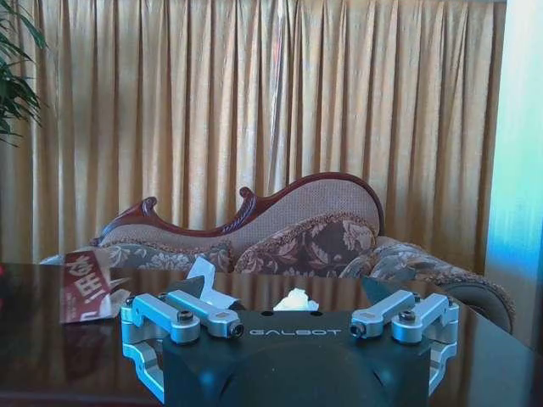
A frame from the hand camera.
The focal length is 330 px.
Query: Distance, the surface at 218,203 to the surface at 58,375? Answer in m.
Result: around 2.13 m
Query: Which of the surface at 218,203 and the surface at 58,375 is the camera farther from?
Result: the surface at 218,203
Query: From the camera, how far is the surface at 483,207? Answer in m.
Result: around 2.45 m
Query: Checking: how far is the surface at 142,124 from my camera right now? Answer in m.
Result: around 2.45 m
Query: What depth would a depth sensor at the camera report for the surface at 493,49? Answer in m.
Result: around 2.41 m
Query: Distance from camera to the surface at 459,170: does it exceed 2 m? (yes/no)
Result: yes
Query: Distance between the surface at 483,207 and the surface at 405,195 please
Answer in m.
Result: around 0.57 m
